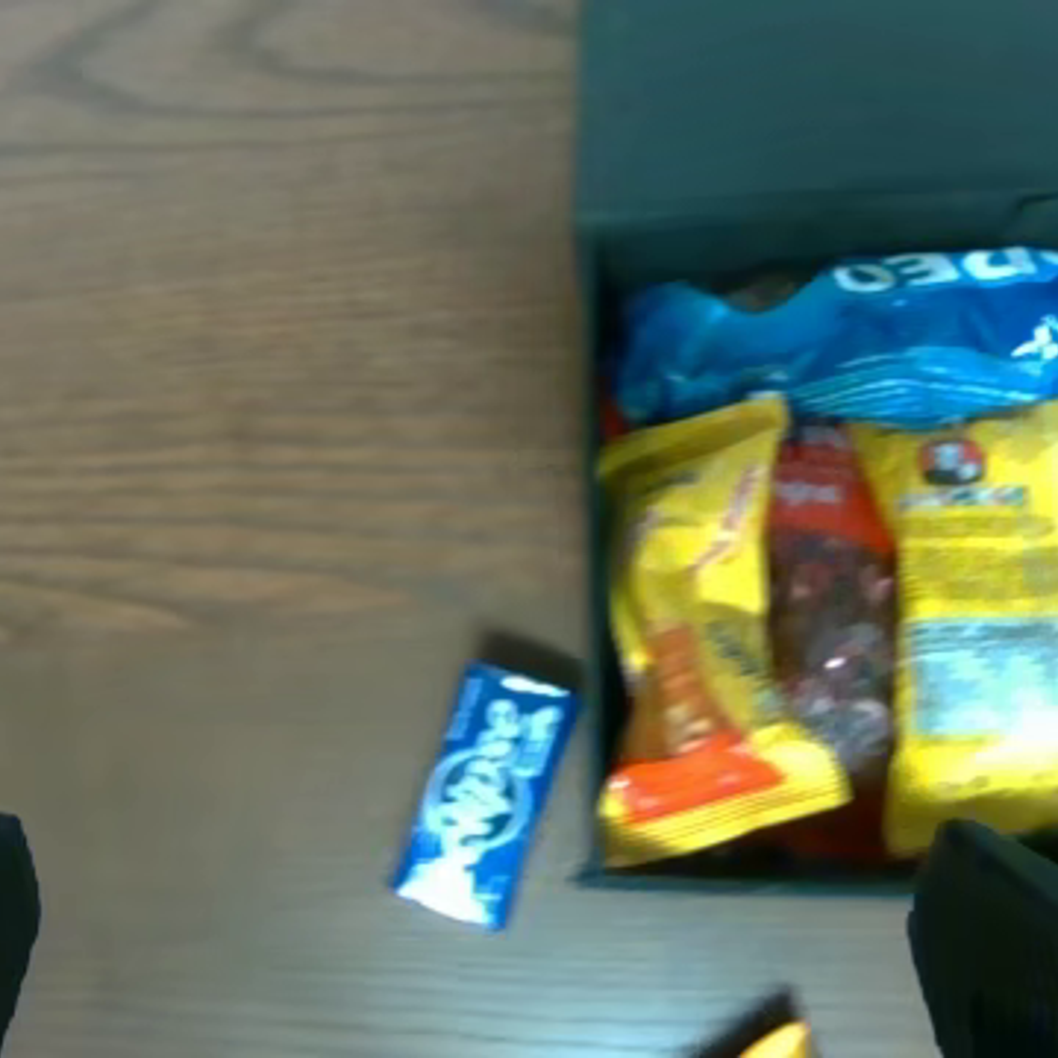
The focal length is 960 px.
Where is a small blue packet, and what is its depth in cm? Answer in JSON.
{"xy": [512, 709], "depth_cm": 30.3}
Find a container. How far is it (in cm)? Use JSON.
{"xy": [815, 130], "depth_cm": 27.7}
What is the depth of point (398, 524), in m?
0.348
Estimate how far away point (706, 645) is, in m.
0.244
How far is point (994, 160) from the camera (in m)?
0.256
